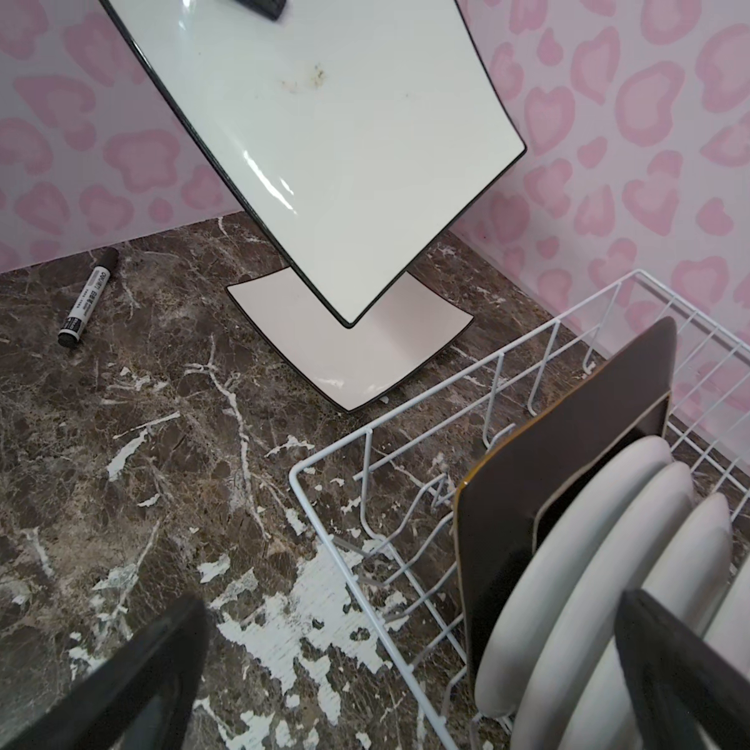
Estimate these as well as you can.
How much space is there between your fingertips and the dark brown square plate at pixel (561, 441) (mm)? The gap between the jaw tips and the dark brown square plate at pixel (561, 441) is about 136 millimetres.
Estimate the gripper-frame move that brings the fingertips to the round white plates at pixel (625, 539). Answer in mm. In the gripper frame, the offset from the fingertips to the round white plates at pixel (625, 539) is 107 millimetres right, 71 millimetres down and 86 millimetres forward.
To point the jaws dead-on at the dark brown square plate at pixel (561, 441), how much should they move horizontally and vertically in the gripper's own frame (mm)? To center the dark brown square plate at pixel (561, 441) on the tool axis, the gripper moves 76 millimetres right and 32 millimetres down.
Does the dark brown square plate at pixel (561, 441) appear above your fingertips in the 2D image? Yes.
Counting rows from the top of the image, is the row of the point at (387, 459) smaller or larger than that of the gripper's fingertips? The row number is smaller for the point at (387, 459).
